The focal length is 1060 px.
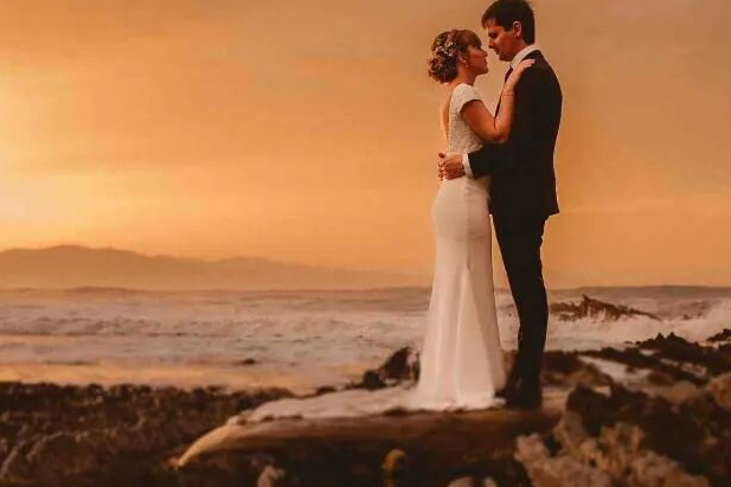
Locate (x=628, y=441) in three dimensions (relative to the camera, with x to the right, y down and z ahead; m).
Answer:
(1.02, 0.77, 3.98)

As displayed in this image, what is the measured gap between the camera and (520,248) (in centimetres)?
587

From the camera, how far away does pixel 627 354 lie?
1053 cm

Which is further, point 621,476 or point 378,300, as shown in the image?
point 378,300

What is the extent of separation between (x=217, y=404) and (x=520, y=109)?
7.22 m

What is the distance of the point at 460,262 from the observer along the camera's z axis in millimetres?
6191

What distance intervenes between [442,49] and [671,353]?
5.09 metres

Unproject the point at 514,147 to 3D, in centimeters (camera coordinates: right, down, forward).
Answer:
(81, -52, 568)

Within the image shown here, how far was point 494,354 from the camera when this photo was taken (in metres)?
6.18

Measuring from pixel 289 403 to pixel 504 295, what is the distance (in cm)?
1927

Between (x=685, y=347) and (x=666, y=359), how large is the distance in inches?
45.6

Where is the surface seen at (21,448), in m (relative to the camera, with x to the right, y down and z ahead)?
(-2.10, 1.28, 6.86)

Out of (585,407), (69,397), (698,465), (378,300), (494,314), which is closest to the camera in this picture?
(698,465)

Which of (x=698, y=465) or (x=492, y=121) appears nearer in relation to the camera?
(x=698, y=465)

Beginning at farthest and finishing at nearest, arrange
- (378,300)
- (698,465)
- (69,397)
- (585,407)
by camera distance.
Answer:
(378,300) > (69,397) > (585,407) > (698,465)

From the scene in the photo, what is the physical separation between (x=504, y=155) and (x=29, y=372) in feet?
45.2

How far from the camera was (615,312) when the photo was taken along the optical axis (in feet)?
92.1

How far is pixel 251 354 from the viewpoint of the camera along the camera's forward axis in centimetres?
2160

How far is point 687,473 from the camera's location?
129 inches

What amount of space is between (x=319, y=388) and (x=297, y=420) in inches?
319

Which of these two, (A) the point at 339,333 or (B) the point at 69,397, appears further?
(A) the point at 339,333

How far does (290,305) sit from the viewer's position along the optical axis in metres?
43.5

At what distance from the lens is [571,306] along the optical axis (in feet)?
111
